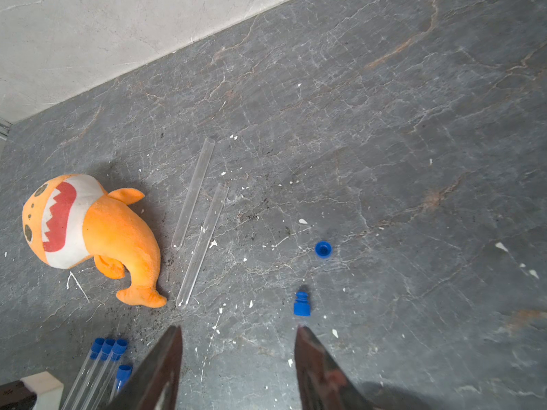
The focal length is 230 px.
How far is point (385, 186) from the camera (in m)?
0.23
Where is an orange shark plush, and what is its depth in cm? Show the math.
Location: (80, 222)
Opposite edges: (31, 196), (160, 261)
Size in pixels = √((160 − 31)² + (261 − 196)²) = 144 px
Physical size ≈ 18.5 cm
Distance from the camera = focal length × physical size ÷ size in pixels = 230 × 18.5 ÷ 144 = 29.5 cm
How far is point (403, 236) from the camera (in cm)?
21.6
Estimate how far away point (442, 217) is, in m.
0.21
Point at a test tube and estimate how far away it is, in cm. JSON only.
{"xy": [222, 190], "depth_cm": 30.2}
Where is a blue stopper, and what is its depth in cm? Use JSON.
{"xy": [301, 305], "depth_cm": 22.2}
